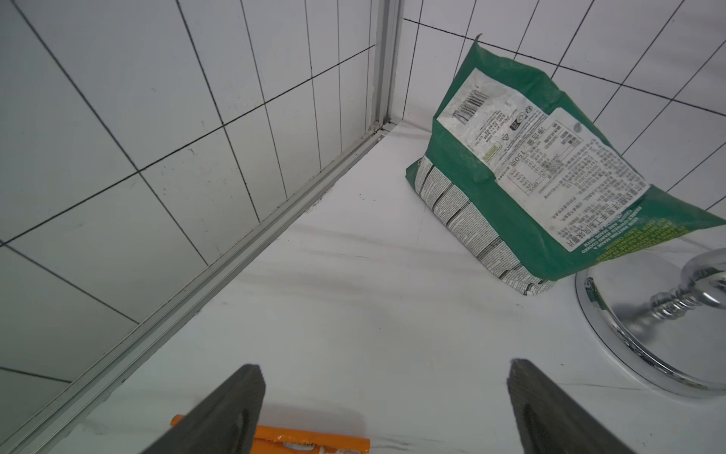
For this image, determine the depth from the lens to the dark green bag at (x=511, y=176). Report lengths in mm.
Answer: 247 mm
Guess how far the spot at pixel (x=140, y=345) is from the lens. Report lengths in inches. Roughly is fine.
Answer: 9 in
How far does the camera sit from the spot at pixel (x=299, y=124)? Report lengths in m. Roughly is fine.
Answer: 0.35 m
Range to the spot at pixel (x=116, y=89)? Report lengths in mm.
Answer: 183 mm
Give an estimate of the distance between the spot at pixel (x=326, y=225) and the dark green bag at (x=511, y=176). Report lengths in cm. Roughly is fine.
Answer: 20 cm
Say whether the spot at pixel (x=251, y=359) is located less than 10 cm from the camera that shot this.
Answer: No
